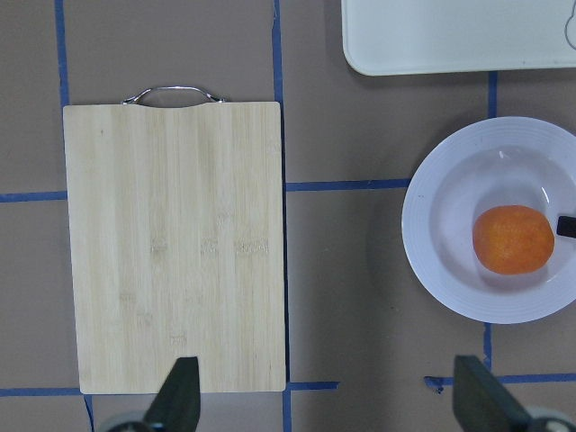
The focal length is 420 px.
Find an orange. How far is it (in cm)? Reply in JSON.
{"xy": [513, 236], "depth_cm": 41.3}
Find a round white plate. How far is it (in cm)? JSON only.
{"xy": [502, 161], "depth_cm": 45.7}
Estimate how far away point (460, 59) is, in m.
0.461
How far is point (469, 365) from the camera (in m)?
0.136
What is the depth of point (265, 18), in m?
0.460
